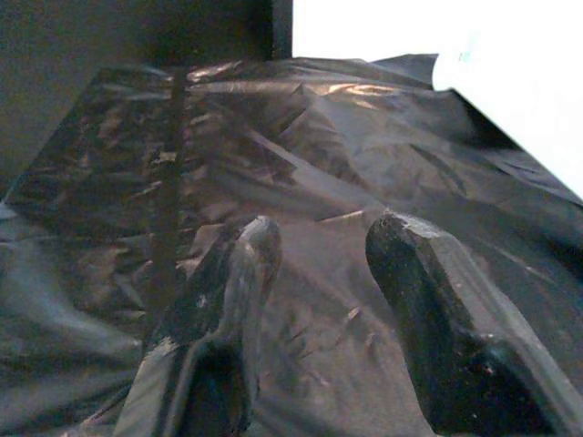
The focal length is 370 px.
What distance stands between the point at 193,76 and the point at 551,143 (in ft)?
1.294

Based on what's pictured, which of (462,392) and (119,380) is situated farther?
(119,380)

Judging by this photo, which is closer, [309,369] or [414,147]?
[309,369]

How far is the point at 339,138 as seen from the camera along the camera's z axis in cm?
34.6

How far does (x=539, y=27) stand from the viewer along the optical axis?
0.343 m

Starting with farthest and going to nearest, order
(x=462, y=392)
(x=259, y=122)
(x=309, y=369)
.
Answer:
(x=259, y=122)
(x=309, y=369)
(x=462, y=392)

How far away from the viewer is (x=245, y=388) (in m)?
0.067

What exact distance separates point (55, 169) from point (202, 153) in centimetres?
12.1

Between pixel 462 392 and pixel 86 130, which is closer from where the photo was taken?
pixel 462 392

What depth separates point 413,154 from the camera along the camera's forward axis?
332 millimetres

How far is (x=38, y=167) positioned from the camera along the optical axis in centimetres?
30.4

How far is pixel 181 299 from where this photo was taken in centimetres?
6.9

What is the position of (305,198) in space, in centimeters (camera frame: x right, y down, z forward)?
(0.8, -1.4, 27.6)

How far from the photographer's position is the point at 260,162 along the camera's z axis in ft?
1.031

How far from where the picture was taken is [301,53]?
67.9 centimetres

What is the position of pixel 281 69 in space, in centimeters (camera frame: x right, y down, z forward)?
(-1.9, -19.3, 47.7)

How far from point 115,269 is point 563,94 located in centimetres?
38.0

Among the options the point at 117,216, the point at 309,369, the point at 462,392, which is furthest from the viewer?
the point at 117,216

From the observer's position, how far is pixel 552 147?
1.063 ft

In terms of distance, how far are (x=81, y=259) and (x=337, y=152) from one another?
0.215 m

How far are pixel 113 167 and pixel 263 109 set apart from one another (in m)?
0.161

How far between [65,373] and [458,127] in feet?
1.263

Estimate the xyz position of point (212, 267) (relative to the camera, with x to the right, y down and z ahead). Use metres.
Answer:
(-0.017, 0.010, 0.074)
